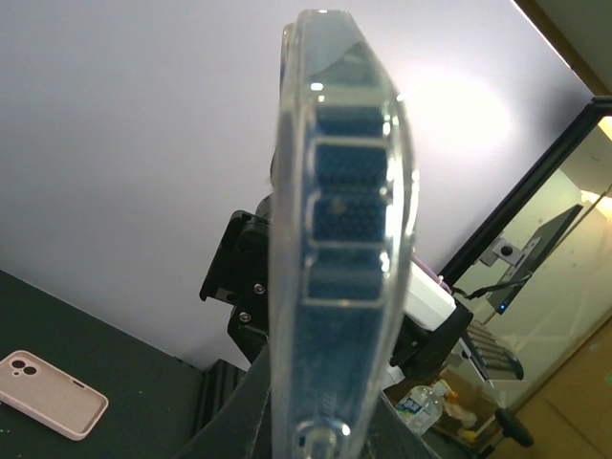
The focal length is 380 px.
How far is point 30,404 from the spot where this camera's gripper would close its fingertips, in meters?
0.57

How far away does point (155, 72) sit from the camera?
2.066 feet

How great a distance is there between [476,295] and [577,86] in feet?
1.51

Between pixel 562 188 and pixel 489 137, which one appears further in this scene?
pixel 562 188

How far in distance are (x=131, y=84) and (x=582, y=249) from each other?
10.829 ft

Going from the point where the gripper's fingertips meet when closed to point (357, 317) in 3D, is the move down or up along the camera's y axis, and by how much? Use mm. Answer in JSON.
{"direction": "up", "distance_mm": 21}

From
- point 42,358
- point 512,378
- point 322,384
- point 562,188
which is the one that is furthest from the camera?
point 562,188

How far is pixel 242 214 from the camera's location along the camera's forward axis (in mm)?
214

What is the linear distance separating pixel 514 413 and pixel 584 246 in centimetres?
157.0

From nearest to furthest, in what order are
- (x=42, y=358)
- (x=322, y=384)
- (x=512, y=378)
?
(x=322, y=384) < (x=42, y=358) < (x=512, y=378)

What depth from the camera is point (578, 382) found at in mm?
2931

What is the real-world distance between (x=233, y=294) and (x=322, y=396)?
0.591 ft

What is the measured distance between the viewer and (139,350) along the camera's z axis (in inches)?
27.77

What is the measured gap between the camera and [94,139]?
2.125 feet

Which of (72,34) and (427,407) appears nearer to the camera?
(72,34)

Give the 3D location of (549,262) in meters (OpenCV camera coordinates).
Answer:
(1.852, 0.232, 2.849)

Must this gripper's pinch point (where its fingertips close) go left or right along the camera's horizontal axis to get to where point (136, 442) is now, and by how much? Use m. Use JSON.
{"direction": "left", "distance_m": 0.254}

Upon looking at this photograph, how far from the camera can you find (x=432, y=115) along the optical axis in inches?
28.12

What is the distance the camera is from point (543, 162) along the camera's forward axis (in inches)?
30.06

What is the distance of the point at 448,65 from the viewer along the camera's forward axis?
68.9cm

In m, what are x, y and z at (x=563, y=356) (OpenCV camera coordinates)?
(2.182, 1.057, 3.162)

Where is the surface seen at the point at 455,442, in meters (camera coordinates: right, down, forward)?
(1.306, 1.852, 3.275)

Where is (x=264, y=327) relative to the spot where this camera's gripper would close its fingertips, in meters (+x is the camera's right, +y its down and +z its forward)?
(-0.026, 0.022, 0.123)

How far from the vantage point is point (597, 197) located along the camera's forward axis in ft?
9.05

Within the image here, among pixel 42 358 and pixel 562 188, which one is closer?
pixel 42 358

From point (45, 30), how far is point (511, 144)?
85.7 cm

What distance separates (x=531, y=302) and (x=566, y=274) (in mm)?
340
